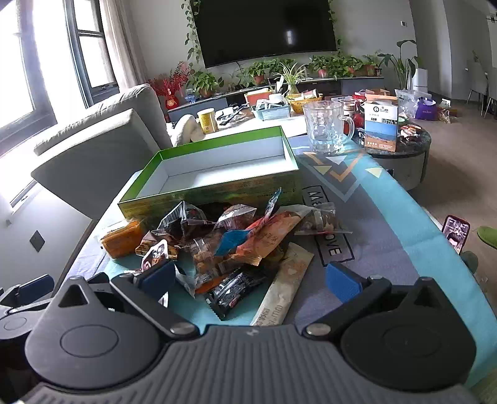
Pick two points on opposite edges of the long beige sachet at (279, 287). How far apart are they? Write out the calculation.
Physical size ≈ 2.6 cm
Opposite edges: (271, 283), (295, 295)
Size in the image = √((295 - 271)² + (295 - 283)²) = 27 px
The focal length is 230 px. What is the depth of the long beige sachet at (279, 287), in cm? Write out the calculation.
Depth = focal length · physical size / size in the image = 230 · 2.6 / 27 = 22.1 cm
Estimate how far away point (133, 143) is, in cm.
64.0
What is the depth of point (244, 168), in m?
0.452
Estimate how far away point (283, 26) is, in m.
1.978
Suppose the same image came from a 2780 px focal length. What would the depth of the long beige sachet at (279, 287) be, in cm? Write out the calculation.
Depth = focal length · physical size / size in the image = 2780 · 2.6 / 27 = 267.7 cm
